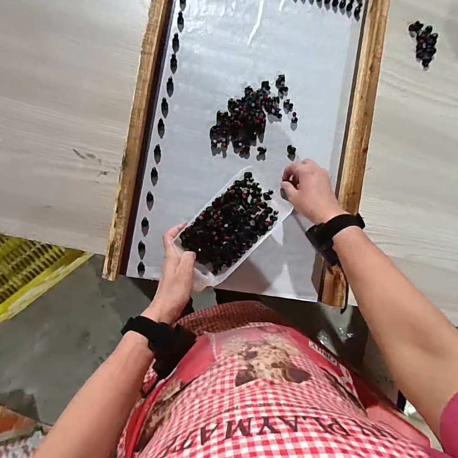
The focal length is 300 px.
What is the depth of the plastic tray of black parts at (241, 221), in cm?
48.7
